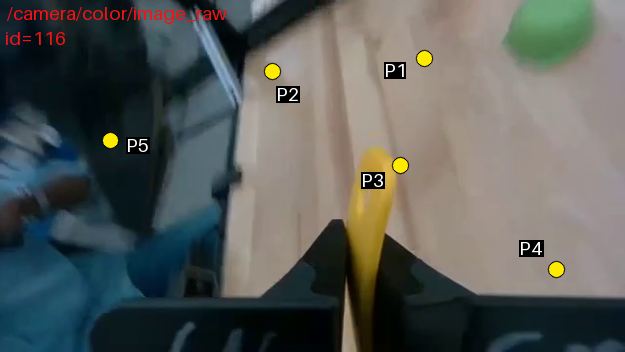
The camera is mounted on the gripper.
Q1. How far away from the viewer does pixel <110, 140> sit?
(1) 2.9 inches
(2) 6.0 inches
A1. 2

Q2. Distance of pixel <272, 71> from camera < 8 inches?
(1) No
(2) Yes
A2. 1

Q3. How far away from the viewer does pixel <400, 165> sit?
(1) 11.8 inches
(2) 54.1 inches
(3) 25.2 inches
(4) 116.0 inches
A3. 1

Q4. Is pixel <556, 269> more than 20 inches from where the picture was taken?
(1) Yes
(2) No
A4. 2

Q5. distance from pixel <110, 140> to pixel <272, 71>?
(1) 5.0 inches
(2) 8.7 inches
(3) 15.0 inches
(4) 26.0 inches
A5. 3

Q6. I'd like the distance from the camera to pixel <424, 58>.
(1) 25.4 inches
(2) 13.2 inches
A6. 2

